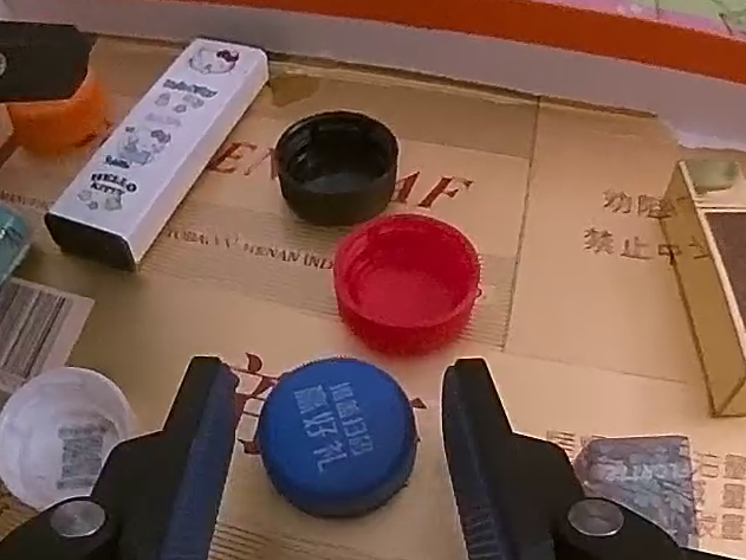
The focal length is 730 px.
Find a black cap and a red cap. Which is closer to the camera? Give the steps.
Black cap: pixel (337, 167), depth ≈ 18.4 cm
Red cap: pixel (408, 282), depth ≈ 15.6 cm
Compare the depths: 15.6 < 18.4
Closer: red cap
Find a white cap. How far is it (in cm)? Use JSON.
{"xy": [65, 439], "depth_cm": 13.3}
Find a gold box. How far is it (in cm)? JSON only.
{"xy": [743, 285], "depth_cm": 13.5}
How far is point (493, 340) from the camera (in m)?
0.152
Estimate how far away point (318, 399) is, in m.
0.130
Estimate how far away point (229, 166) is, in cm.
19.3
